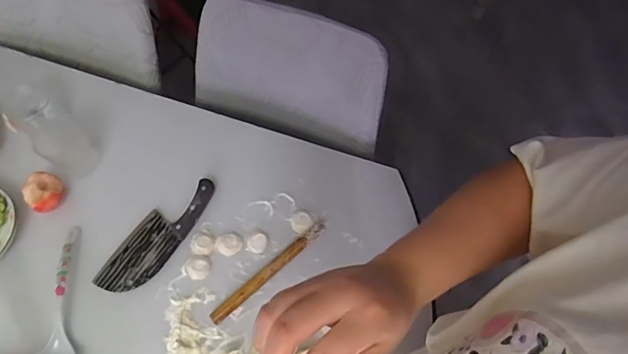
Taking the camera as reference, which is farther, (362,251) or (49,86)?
(49,86)

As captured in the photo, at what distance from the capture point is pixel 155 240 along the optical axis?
2.575ft

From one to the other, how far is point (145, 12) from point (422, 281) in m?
0.84

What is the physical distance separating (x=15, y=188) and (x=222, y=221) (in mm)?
418

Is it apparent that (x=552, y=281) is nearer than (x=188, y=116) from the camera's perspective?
Yes

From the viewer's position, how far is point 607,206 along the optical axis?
1.034ft

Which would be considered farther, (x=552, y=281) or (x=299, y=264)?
(x=299, y=264)

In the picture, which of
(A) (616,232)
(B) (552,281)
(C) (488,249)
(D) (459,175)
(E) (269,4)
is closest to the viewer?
(A) (616,232)

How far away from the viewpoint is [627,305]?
0.24 m

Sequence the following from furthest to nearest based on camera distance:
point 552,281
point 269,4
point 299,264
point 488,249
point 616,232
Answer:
point 269,4, point 299,264, point 488,249, point 552,281, point 616,232

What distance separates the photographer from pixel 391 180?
836 mm

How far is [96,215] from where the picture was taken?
0.85 meters

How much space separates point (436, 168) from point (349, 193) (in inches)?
57.55

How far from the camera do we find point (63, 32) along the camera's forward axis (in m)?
1.04

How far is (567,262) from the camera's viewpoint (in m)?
0.29

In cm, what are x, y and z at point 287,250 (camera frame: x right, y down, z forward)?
(-4.4, 12.4, 75.9)

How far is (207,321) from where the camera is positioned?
732mm

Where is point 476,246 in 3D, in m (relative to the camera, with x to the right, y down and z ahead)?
(0.137, 0.059, 0.381)

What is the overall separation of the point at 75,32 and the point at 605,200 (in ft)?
3.57

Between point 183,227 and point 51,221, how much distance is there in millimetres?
267

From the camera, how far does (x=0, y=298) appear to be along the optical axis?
2.501ft

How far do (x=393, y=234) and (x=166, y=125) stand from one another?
48.8 centimetres

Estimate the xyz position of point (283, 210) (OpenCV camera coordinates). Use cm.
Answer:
(-5.4, 6.0, 80.9)
